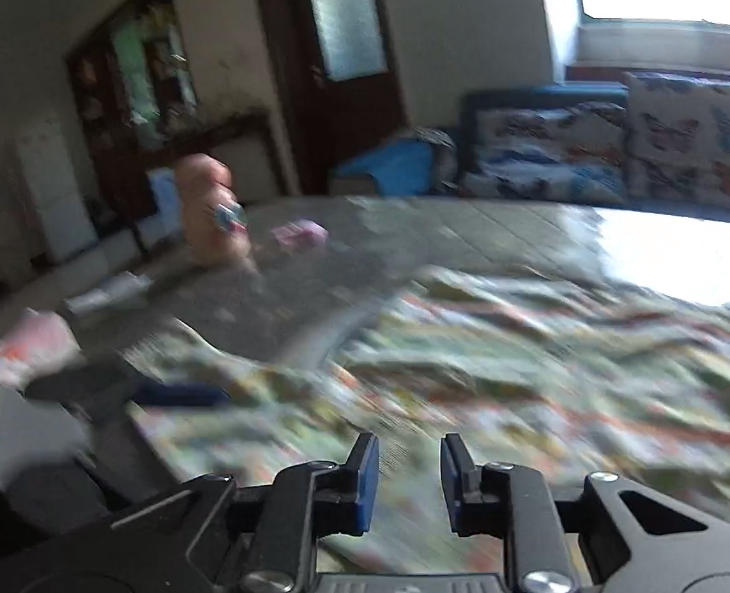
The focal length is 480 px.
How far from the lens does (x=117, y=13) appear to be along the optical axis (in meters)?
3.173

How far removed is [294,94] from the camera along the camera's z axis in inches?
108.79

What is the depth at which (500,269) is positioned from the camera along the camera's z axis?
47.3 centimetres

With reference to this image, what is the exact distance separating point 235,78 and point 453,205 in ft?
8.835

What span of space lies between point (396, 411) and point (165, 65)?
3891 mm

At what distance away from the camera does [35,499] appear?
0.455ft

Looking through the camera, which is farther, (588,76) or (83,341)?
(588,76)

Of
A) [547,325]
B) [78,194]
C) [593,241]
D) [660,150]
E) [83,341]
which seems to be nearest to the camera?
[547,325]

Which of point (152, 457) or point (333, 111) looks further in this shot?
point (333, 111)

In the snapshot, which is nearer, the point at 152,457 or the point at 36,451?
the point at 36,451

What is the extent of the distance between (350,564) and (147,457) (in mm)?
201

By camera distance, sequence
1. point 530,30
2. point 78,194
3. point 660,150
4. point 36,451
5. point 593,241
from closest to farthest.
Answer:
point 36,451
point 593,241
point 660,150
point 530,30
point 78,194

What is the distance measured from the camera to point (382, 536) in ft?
0.705

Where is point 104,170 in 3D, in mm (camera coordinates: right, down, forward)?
(-2711, -1335, 4276)

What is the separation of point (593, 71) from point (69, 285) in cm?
387.1

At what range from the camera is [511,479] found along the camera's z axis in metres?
0.086

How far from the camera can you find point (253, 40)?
2.602m

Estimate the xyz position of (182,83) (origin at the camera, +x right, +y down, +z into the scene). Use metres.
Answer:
(-1.439, -1.668, 3.253)

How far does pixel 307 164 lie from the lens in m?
2.932

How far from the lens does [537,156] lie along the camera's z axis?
5.512 ft

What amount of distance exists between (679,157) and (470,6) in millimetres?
1126

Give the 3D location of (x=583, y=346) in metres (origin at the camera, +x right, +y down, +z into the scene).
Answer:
(0.165, 0.037, 0.332)

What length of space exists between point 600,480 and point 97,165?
5.340 metres
